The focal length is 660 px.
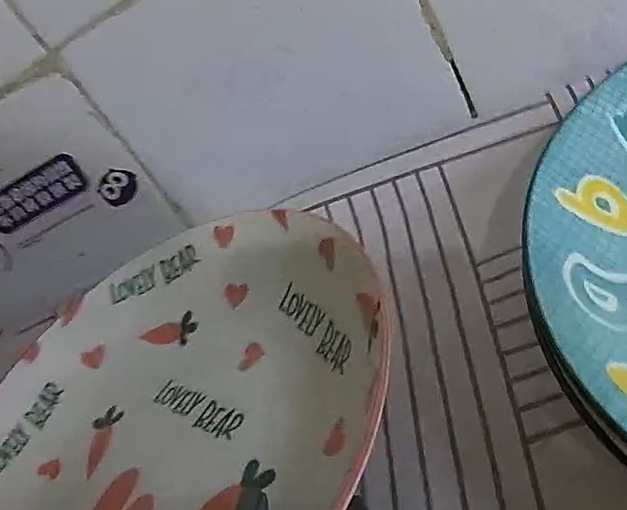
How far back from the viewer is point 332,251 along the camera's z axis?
0.198 metres

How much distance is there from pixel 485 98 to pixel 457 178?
0.052 meters

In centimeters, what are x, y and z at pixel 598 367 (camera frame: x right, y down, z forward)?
(8.4, 3.1, 18.2)

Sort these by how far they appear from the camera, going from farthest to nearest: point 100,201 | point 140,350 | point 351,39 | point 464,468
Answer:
point 100,201, point 351,39, point 140,350, point 464,468

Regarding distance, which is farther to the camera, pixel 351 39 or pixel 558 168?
pixel 351 39

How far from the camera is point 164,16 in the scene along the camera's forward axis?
0.299 m

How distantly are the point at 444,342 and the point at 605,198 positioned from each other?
8.3cm

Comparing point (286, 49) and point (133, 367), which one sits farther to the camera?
point (286, 49)

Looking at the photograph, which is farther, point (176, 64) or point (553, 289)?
point (176, 64)

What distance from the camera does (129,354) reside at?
23.5 centimetres

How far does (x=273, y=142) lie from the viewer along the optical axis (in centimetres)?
34.7

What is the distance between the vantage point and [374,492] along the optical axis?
8.62 inches

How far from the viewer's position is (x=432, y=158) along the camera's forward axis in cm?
34.2

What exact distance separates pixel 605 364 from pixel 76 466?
0.175 metres

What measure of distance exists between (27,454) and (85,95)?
0.605ft

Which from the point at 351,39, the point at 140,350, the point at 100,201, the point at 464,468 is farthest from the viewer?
the point at 100,201

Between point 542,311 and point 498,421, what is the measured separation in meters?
0.042

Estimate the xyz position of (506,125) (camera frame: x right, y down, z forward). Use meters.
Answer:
(0.100, -0.069, 0.335)

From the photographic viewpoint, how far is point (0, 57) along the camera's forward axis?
0.985 feet

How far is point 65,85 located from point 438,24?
0.609 ft

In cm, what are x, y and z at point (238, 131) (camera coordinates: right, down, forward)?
(-3.8, -6.4, 34.1)

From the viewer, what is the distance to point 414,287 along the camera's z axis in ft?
0.923

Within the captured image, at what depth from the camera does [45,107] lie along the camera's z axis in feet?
1.051
